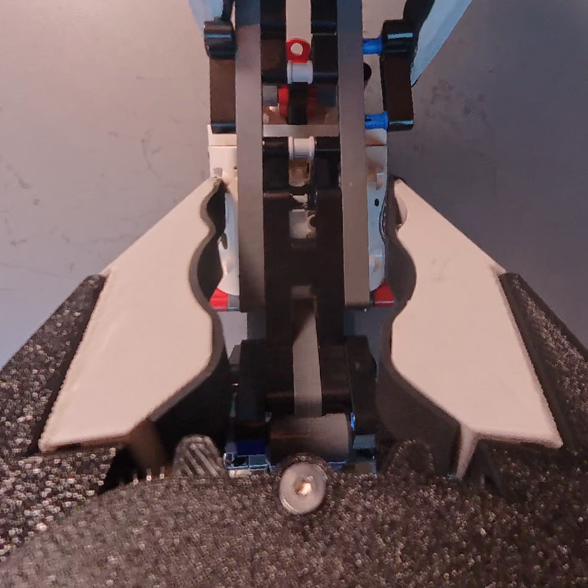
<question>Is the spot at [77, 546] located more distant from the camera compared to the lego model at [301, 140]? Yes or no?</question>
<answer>no</answer>
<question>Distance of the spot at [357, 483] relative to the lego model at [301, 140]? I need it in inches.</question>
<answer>3.9in</answer>
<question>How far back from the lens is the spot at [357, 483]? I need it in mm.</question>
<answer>58mm</answer>
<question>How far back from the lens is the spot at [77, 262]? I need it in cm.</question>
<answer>19.6cm</answer>
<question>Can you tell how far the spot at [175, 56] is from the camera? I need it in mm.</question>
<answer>179mm</answer>
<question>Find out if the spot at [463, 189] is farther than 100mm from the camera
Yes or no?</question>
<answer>yes</answer>
